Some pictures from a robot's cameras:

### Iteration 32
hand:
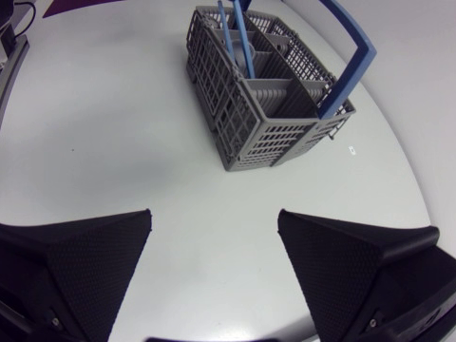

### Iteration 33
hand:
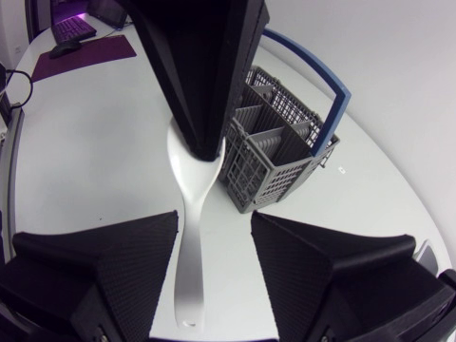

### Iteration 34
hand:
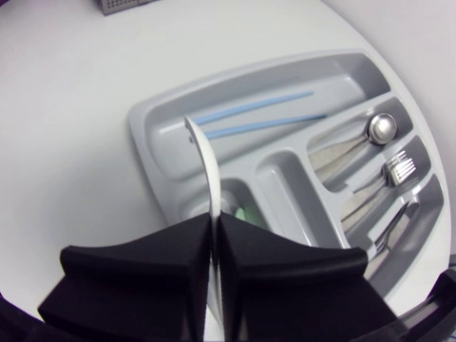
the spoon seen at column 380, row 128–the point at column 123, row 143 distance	33.3 cm
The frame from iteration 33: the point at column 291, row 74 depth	70.0 cm
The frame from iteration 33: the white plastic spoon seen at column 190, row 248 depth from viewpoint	9.7 cm
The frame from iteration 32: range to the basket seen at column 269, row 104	24.5 cm
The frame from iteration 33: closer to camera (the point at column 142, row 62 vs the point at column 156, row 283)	The point at column 156, row 283
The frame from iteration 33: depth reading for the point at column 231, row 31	5.5 cm
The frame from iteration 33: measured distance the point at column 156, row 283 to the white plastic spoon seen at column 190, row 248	2.6 cm
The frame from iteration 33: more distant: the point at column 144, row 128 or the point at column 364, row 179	The point at column 364, row 179
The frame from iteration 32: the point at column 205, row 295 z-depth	20.8 cm
